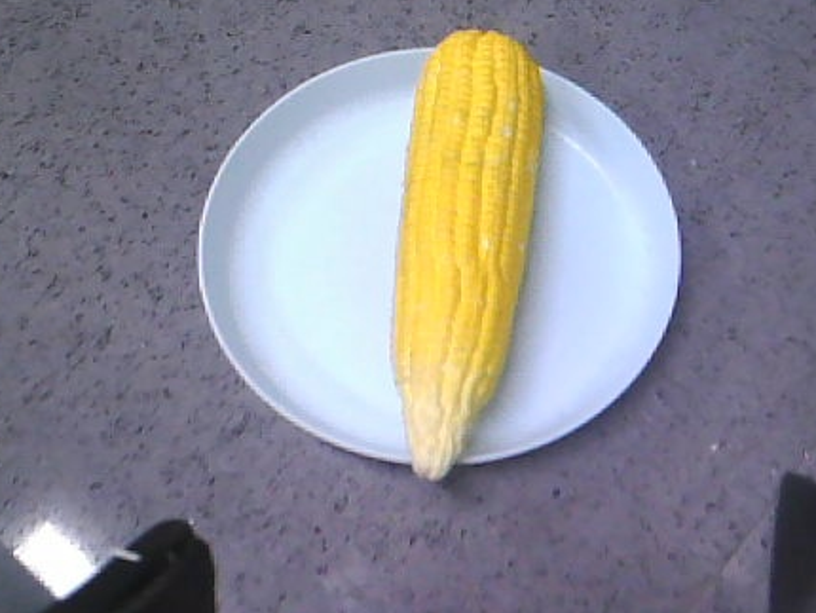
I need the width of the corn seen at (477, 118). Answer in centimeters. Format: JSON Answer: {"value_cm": 4.5}
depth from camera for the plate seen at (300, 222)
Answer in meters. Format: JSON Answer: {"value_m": 0.379}
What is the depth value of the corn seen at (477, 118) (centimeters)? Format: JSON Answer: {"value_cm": 34.7}
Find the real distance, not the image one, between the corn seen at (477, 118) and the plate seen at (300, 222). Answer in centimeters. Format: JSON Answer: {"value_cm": 8.6}
